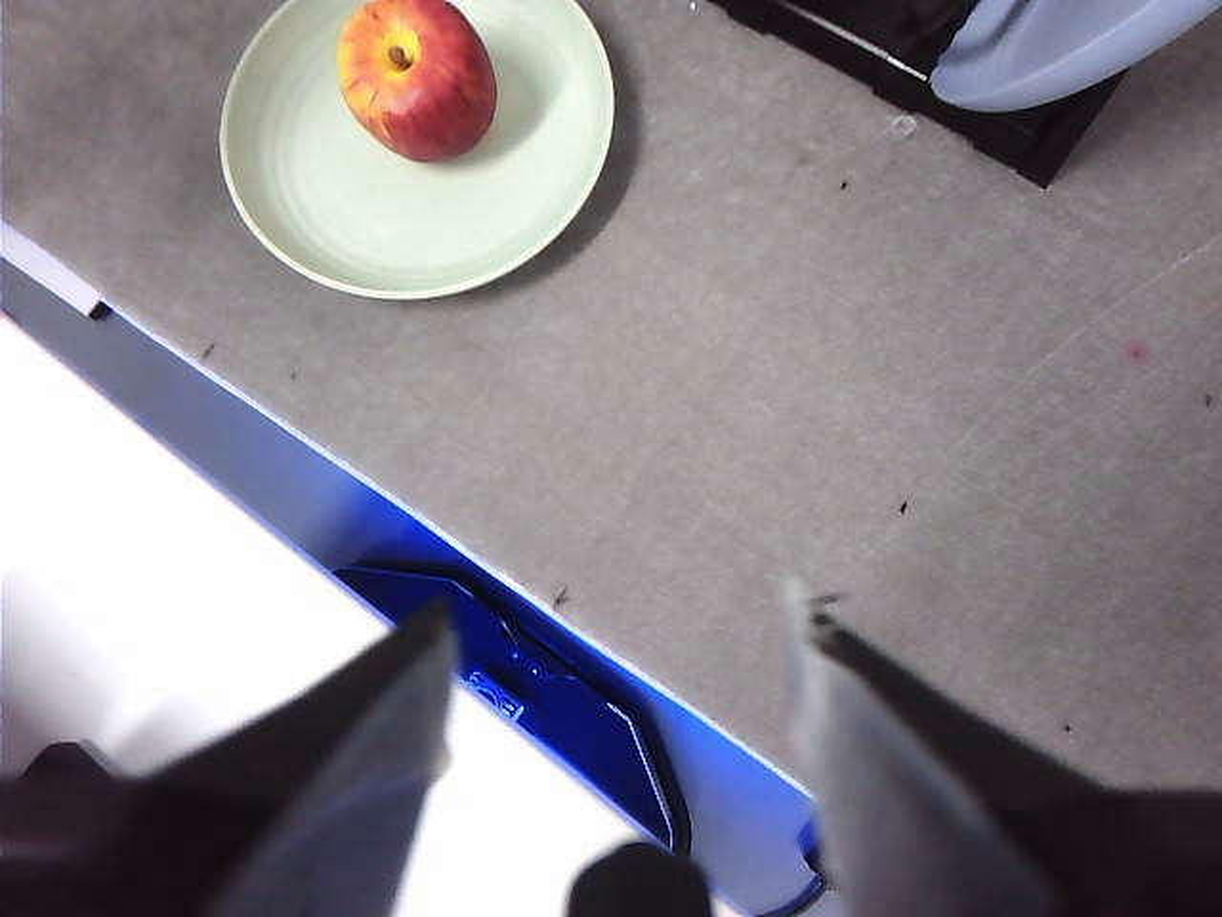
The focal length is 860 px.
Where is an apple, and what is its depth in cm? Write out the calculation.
Position in the image: (417, 81)
Edges: (340, 81), (495, 81)
Apparent size = 495 − 340 = 155 px
Physical size ≈ 7.0 cm
Distance = focal length × physical size ÷ apparent size = 860 × 7.0 ÷ 155 = 38.8 cm
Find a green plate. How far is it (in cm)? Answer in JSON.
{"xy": [379, 224], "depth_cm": 44.0}
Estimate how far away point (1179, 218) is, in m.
0.42
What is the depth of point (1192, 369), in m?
0.40
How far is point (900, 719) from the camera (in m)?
0.09
